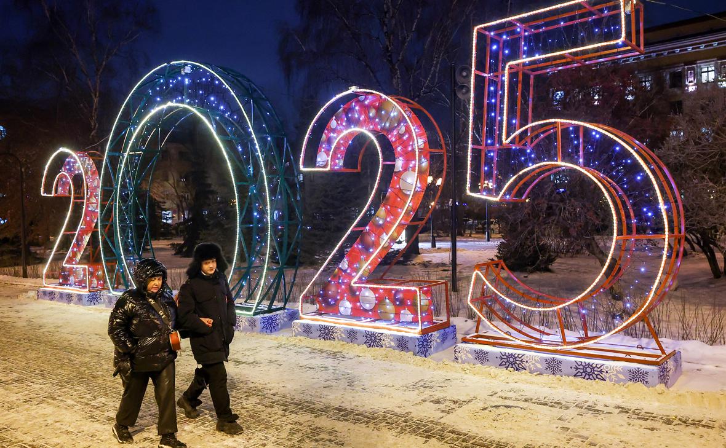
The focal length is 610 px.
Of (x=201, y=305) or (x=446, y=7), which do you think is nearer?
(x=201, y=305)

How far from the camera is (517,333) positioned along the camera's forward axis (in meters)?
8.95

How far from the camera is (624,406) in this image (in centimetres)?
594

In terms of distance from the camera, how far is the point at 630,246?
7043mm

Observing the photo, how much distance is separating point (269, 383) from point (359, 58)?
586 inches

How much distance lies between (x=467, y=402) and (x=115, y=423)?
3449 millimetres

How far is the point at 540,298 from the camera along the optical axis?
798 centimetres

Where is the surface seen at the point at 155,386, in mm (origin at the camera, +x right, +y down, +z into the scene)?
(-1796, 1409, 5273)

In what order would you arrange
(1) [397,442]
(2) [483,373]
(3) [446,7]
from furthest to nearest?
(3) [446,7], (2) [483,373], (1) [397,442]

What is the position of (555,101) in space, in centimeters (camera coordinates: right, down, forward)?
(446, -284, 1405)

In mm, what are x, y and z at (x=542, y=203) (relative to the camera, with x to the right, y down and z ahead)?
(3979, -463, 13438)

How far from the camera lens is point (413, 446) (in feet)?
16.6

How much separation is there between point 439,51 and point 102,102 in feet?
46.9

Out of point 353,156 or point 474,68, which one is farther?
point 353,156

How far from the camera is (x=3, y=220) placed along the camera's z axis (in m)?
27.7

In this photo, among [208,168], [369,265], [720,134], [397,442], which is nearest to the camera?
[397,442]

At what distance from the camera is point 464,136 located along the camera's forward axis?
719 inches

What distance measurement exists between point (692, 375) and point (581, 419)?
2.05 meters

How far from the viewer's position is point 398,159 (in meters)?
8.75

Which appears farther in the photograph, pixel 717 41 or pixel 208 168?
pixel 717 41

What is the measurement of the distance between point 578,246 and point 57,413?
37.9ft

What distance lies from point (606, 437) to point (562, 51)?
4.17 metres

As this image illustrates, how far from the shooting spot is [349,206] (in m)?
22.5
